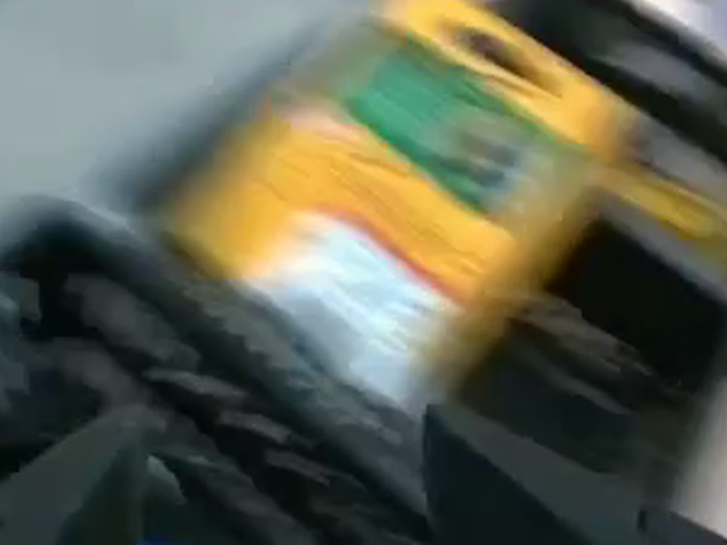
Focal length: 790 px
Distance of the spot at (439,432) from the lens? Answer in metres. It's 0.103 metres away.
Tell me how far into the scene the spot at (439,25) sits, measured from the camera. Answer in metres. Close to 0.232 metres.
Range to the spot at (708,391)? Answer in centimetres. Roughly 29.1 centimetres from the viewpoint.
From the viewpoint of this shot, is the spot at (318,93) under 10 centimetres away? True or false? False
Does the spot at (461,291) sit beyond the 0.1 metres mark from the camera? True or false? True
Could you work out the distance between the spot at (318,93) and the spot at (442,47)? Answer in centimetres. The distance is about 3.8 centimetres.
